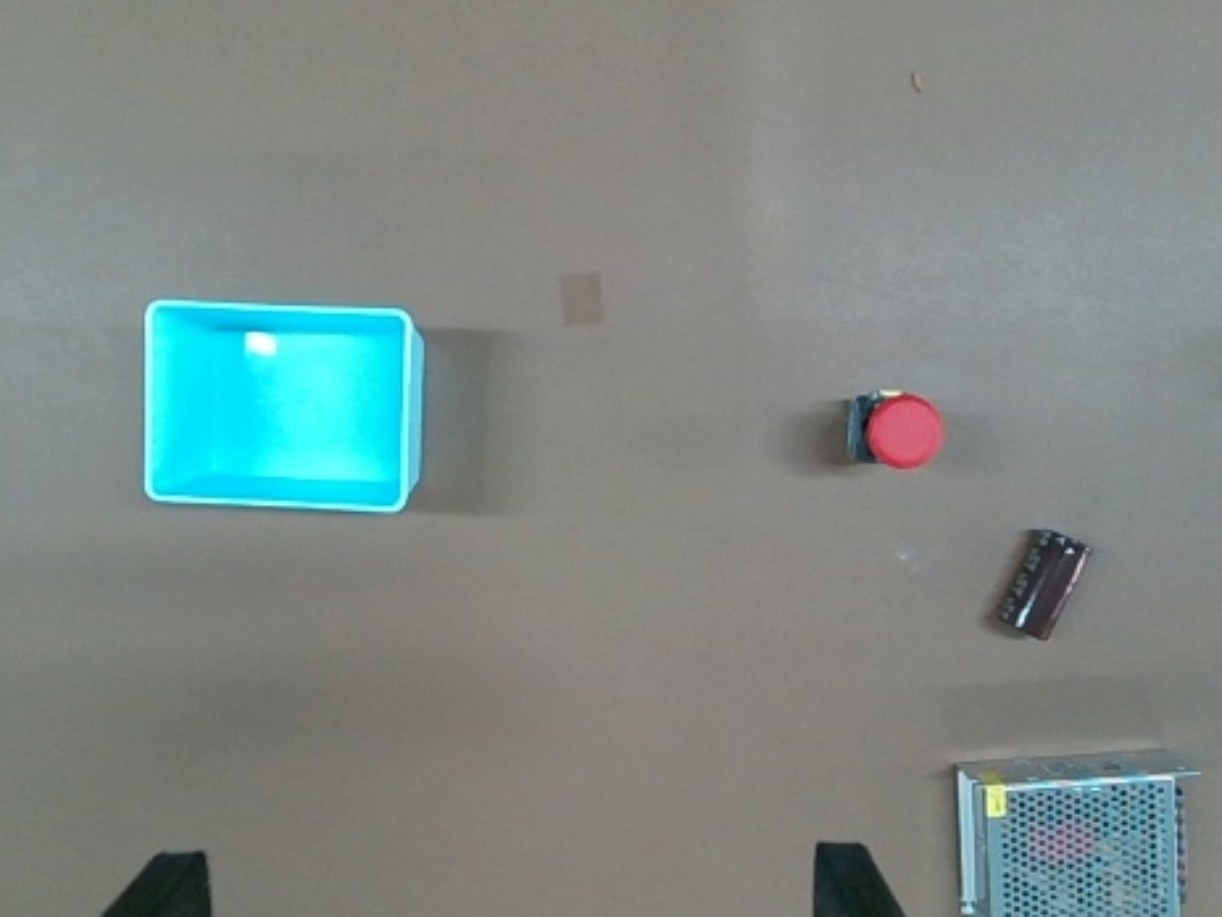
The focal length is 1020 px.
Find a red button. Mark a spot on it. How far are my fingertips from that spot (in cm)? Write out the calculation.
Where the fingertips would meet: pixel (518, 871), depth ≈ 16.4 cm
Red button: pixel (904, 428), depth ≈ 52.4 cm
Forward = object depth − fingertip depth = 52.4 − 16.4 = 36.0 cm
Right of the fingertips ≈ 17.6 cm
Down from the fingertips ≈ -9.2 cm
Distance = √(forward² + right² + down²) = √(36.0² + 17.6² + (-9.2)²) = 41.1 cm
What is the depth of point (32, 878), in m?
0.644
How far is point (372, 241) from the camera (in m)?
0.604
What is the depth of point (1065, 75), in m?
0.584
